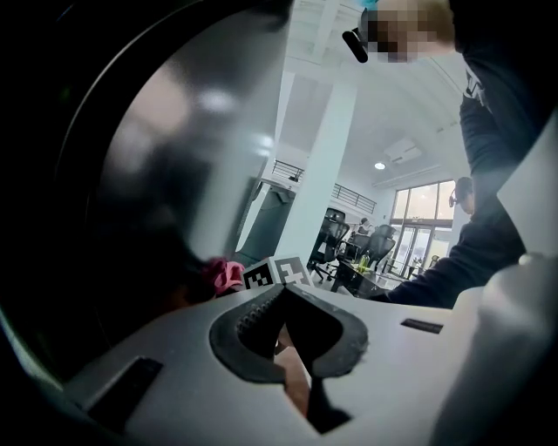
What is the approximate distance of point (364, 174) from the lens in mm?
6397

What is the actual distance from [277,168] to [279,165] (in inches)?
8.26

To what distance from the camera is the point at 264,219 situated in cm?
132.2

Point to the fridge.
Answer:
[132, 217]

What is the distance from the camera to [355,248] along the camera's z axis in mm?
2451

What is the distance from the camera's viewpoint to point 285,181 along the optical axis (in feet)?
21.494

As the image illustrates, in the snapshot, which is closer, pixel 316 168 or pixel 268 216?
pixel 316 168

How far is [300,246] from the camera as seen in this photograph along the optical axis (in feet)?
2.815

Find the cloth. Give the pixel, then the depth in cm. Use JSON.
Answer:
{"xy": [224, 273], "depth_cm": 22.8}

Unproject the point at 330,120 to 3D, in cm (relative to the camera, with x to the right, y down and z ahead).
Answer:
(38.3, -77.4, 85.7)

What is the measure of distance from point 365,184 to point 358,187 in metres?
0.508

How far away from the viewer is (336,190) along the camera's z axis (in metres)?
6.581

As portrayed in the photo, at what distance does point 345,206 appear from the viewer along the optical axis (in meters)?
6.613

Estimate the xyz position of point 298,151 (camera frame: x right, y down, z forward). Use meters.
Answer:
(0.844, -3.473, 6.251)

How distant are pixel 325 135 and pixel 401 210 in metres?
6.861

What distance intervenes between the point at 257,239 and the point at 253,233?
0.076m

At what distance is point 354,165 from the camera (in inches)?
238.19

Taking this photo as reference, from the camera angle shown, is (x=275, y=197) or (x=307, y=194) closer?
(x=307, y=194)

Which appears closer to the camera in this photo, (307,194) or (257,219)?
(307,194)
